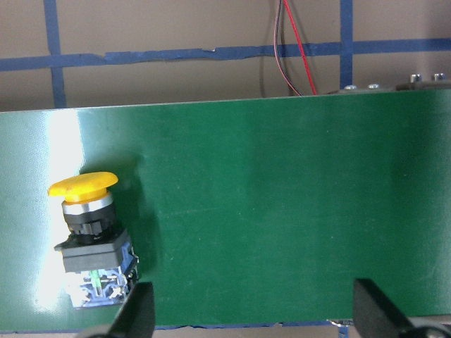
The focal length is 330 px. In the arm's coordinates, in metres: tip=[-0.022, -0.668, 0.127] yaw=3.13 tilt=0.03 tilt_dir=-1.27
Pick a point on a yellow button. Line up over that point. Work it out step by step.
Yellow button: pixel (87, 232)
Spot straight below the gripper: (246, 250)
Offset right in the picture ≈ -0.093 m
Offset up in the picture ≈ 0.020 m
Picture right, in the arm's axes = (cos(yaw), sin(yaw)) = (cos(3.13), sin(3.13)) = (-1.000, 0.012)
Picture up, in the arm's axes = (-sin(yaw), cos(yaw)) = (-0.012, -1.000)
Move = offset right · picture right + offset up · picture up = -0.093 · (-1.000, 0.012) + 0.020 · (-0.012, -1.000) = (0.093, -0.021) m
Goal = tip + move = (-0.022, -0.668) + (0.093, -0.021) = (0.071, -0.689) m
Distance to move = √(0.093² + (-0.021)²) = 0.095 m
Lined up already (within 0.02 m)? 0.095 ≥ 0.02, so no
